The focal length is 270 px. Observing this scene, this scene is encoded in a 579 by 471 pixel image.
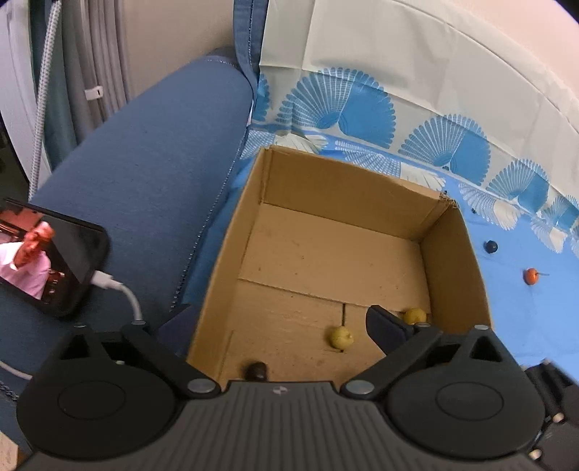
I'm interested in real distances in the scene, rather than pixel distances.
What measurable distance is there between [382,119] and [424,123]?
0.330 feet

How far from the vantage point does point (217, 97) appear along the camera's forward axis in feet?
1.242

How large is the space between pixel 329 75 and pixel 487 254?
48.5 cm

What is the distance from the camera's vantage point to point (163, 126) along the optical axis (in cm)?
28.7

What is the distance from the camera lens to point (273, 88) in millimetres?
482

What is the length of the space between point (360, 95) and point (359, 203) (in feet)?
0.921

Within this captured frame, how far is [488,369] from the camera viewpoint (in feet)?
0.178

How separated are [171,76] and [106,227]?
0.356 m

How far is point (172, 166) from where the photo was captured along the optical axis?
264 mm

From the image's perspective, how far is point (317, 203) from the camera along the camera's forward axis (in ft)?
1.228

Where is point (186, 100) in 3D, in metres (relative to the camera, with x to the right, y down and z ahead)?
(-0.140, -0.207, 0.337)

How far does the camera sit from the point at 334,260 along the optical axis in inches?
13.87

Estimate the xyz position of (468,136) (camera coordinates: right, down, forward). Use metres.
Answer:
(0.442, -0.253, 0.493)

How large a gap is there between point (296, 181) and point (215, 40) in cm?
57.3

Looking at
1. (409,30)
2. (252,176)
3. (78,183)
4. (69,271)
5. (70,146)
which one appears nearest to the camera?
(69,271)

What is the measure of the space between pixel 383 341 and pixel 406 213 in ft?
0.951

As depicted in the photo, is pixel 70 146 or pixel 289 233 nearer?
pixel 289 233

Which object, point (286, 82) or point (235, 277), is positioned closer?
point (235, 277)

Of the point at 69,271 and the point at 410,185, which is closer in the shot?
the point at 69,271

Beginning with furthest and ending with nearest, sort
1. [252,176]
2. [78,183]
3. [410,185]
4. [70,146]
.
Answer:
[70,146] → [410,185] → [252,176] → [78,183]

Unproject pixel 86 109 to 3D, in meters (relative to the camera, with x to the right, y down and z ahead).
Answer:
(-0.488, -0.331, 0.476)

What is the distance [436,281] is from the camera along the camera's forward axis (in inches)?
12.88

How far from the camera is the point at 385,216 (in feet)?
1.209
